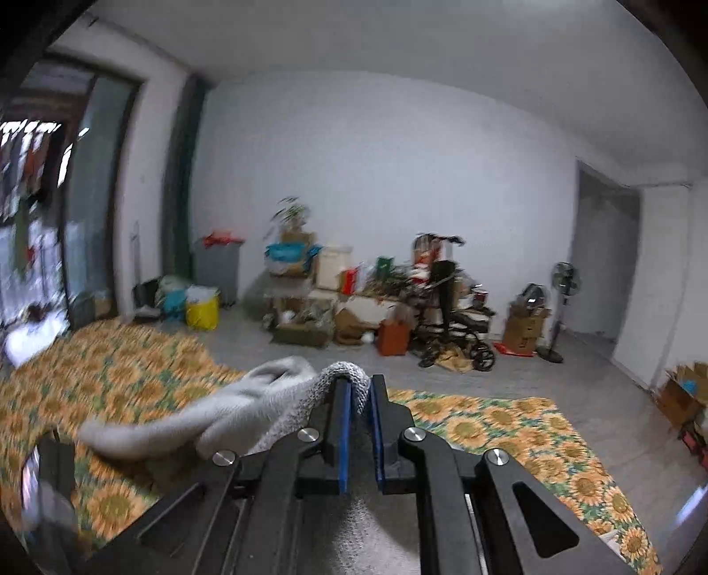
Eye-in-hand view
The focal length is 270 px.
How far back from the lens is the surface at <204, 172>? Report lengths in m. Just the number.
=> 2.28
depth from camera for the surface at <528, 458>
Report lengths in m. Just the number.
=> 0.33
From the viewpoint of this shot, is the surface at <293, 283> under 1.1 m away? Return a boolean.
=> false
Does the surface at <231, 268> lie beyond 1.1 m of the camera? Return a boolean.
=> true
distance camera the surface at <349, 174>
Report lengths in m. Just the number.
=> 2.22
What depth would a depth sensor at the camera report for the surface at <412, 103>? Report lengths in m. Just the number.
=> 2.00
